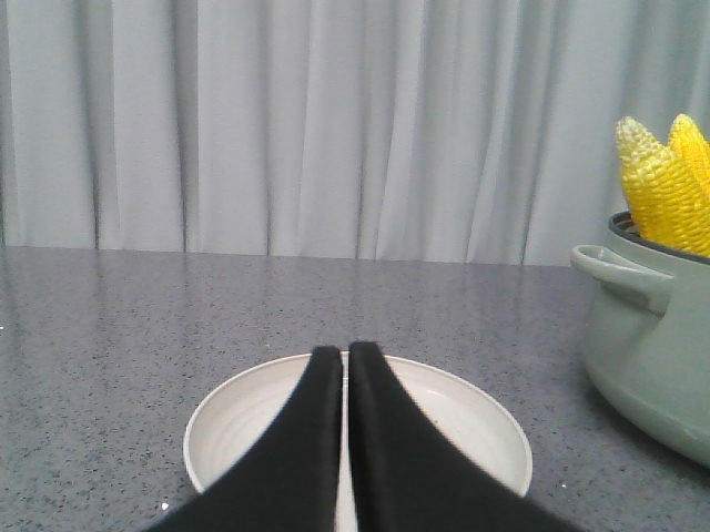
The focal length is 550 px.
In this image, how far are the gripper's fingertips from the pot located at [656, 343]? I'd put it at 290mm.
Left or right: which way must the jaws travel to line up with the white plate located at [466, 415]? Confirmed: right.
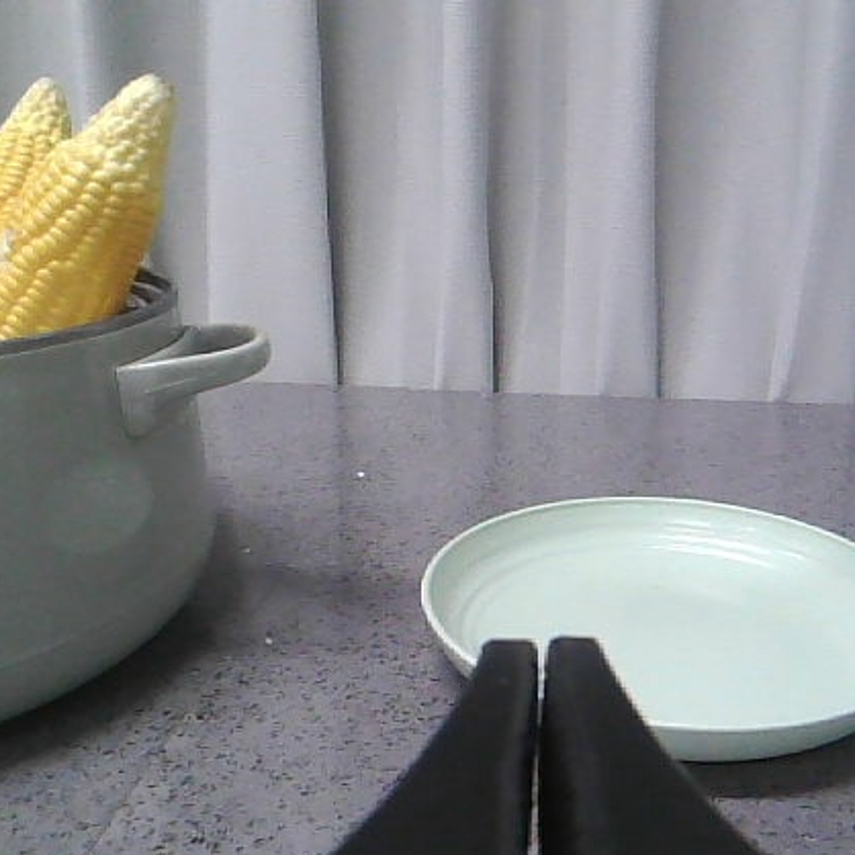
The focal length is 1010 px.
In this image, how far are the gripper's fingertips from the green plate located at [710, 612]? I'd put it at 319mm.
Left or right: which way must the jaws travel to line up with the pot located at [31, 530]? Confirmed: left.
